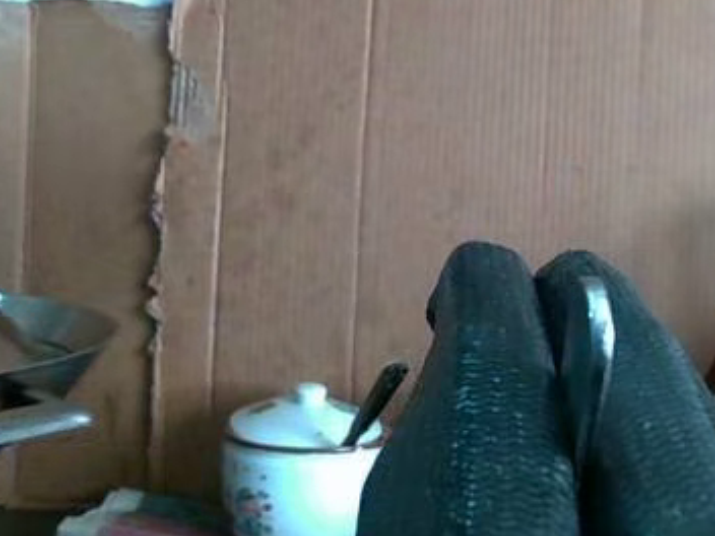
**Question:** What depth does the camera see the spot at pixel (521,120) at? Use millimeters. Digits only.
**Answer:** 601

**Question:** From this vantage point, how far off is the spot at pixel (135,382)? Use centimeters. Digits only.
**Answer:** 66.0

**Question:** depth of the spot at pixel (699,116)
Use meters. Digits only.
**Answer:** 0.578

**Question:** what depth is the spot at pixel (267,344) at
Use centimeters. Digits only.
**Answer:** 64.0

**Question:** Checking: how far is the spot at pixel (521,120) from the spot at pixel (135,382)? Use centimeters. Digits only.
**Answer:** 35.4

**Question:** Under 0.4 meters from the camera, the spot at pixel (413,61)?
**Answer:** no

